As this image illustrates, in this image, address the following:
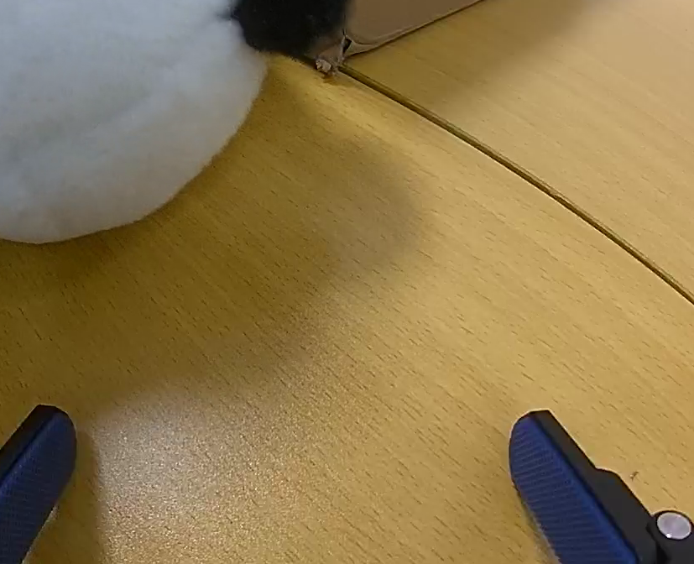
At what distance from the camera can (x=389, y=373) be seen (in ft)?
0.41

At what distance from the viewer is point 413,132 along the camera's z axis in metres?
0.18

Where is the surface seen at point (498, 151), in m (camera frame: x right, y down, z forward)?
(0.055, -0.046, 0.175)

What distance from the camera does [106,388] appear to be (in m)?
0.11

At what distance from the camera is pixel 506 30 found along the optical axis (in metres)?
0.23

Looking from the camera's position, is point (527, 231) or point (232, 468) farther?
point (527, 231)

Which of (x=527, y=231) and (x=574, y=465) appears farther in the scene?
(x=527, y=231)

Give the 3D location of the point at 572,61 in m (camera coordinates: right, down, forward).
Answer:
(0.115, -0.106, 0.222)

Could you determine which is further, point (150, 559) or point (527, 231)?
point (527, 231)

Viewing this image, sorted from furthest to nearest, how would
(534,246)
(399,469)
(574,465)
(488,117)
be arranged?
(488,117) > (534,246) > (399,469) > (574,465)

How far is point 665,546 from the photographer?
64 millimetres

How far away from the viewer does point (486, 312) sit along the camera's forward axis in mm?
136

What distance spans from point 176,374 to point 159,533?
0.04 meters

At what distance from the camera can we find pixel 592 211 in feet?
0.53

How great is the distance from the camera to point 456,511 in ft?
0.35

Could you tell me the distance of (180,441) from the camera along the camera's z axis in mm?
110

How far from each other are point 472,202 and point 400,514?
0.318ft

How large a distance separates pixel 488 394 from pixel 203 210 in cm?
9.6

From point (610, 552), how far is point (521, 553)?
0.04 metres

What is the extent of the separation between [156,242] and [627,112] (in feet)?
0.67

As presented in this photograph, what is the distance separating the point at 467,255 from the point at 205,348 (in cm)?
7.8

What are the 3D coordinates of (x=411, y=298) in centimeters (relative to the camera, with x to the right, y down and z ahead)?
(1.7, 0.4, 13.7)

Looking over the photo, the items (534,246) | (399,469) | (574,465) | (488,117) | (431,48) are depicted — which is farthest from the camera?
(431,48)
